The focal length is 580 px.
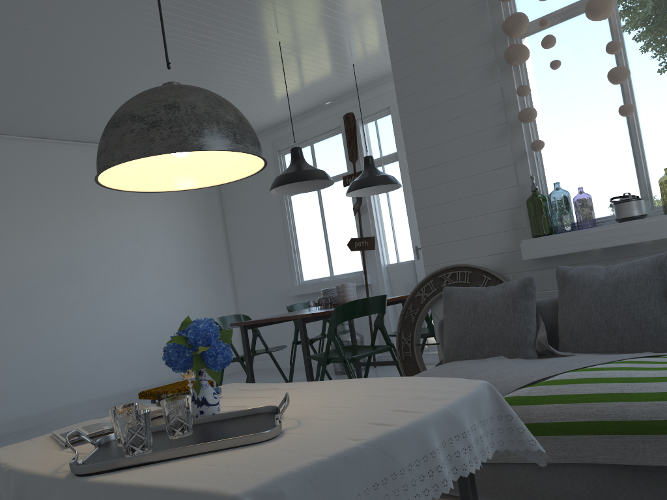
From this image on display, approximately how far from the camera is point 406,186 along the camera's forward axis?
733cm

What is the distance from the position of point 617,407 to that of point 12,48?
18.1ft

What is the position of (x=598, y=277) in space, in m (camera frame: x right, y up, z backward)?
(1.47, -0.10, -3.22)

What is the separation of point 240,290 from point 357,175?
316 cm

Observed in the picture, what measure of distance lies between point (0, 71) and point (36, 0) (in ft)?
4.71

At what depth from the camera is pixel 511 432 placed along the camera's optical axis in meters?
1.93

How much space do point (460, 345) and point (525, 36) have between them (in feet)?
7.06

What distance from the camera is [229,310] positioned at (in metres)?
9.59

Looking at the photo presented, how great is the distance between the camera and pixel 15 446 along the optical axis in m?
2.06

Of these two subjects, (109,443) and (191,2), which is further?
(191,2)

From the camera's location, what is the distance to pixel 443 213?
14.3 ft

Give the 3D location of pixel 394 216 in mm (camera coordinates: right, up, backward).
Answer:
(799, 578, -7577)

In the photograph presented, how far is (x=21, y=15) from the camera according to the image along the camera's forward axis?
15.4ft

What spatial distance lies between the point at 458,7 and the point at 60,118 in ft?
16.9

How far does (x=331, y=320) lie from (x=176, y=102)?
278 centimetres

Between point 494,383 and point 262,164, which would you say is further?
point 494,383

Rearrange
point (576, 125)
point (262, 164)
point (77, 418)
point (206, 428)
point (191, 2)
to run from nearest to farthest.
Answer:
point (206, 428) < point (262, 164) < point (576, 125) < point (191, 2) < point (77, 418)

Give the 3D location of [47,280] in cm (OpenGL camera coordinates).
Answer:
(-370, -26, -748)

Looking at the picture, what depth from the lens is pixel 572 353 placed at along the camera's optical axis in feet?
10.5

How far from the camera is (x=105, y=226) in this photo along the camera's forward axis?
818cm

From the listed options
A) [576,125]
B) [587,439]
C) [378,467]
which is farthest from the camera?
[576,125]

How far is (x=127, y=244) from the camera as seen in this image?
8392mm

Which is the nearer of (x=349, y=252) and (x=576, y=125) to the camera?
(x=576, y=125)
